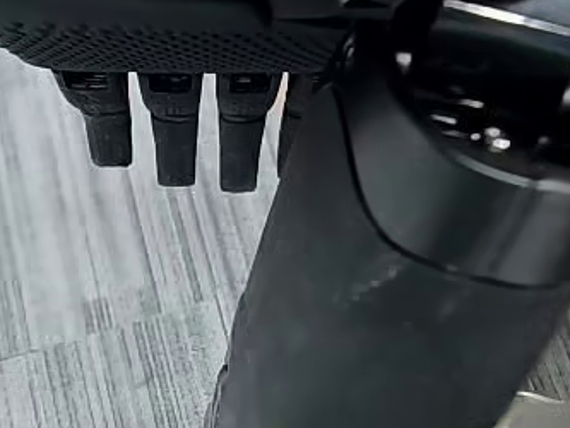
Report the depth value at the spot at (43, 305). Answer in cm. -> The camera is 62.6 cm from the spot at (43, 305).
Report the depth value at the spot at (555, 7). Answer in cm. -> The camera is 5.3 cm from the spot at (555, 7).
Report the depth value at the spot at (4, 151). Answer in cm. -> The camera is 65.3 cm from the spot at (4, 151).
Report the depth value at the spot at (5, 238). Answer in cm. -> The camera is 63.7 cm from the spot at (5, 238).
Report the depth value at the spot at (439, 219). Answer in cm. -> The camera is 5.2 cm from the spot at (439, 219).
Report the depth value at the spot at (146, 21). Answer in cm. -> The camera is 5.9 cm from the spot at (146, 21).
Distance of the spot at (77, 281) from the lens? Answer in cm. -> Maybe 63.1 cm.
